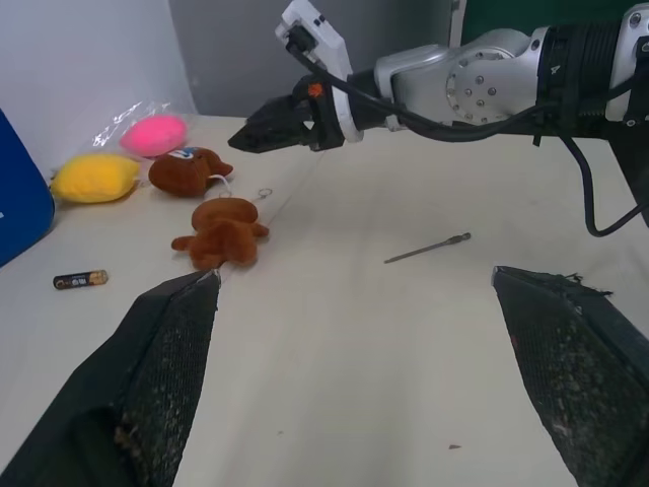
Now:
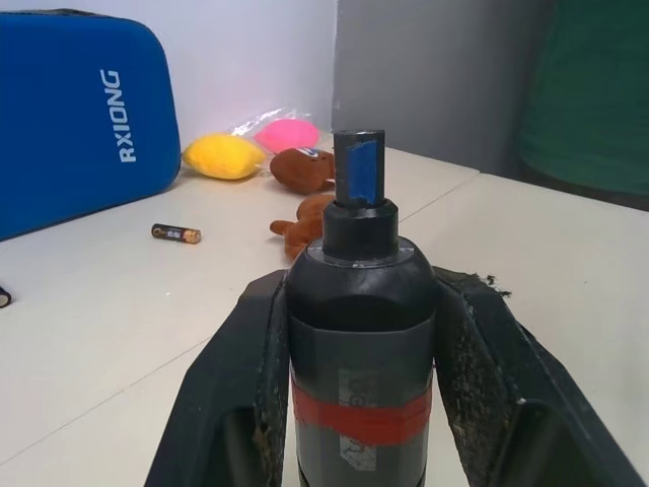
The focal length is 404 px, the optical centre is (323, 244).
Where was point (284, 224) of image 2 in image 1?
[184, 240]
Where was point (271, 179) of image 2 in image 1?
[153, 188]
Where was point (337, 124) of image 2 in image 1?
[199, 102]
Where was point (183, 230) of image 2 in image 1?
[87, 275]
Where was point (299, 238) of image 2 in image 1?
[203, 251]
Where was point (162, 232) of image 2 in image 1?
[66, 283]
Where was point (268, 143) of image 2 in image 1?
[136, 148]
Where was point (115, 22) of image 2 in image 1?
out of view
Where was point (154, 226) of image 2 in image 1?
[55, 279]
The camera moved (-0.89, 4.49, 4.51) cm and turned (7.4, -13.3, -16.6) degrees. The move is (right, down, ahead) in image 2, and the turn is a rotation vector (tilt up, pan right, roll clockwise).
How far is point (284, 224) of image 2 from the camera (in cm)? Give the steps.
Match in image 1: (184, 240)
Lens distortion: small
Without the rotation = (184, 240) rotated by (-7.4, 13.3, 16.6) degrees = (281, 266)
Parallax in y = 266 - 224 = 42 px
Pixels from centre = 266 - 244 = 22 px
Depth = (focal length · move down - pixels from centre · move ahead) / parallax = (404 · 4.49 - 22 · 4.51) / 42 = (1813.96 - 99.22) / 42 = 1714.74 / 42 = 40.8 cm
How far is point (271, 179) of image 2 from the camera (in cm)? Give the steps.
Match in image 1: (153, 188)
Lens distortion: small
Without the rotation = (153, 188) rotated by (-7.4, 13.3, 16.6) degrees = (269, 212)
Parallax in y = 212 - 179 = 33 px
Pixels from centre = 212 - 244 = -32 px
Depth = (focal length · move down - pixels from centre · move ahead) / parallax = (404 · 4.49 - (-32) · 4.51) / 33 = (1813.96 - (-144.32)) / 33 = 1958.28 / 33 = 59.3 cm
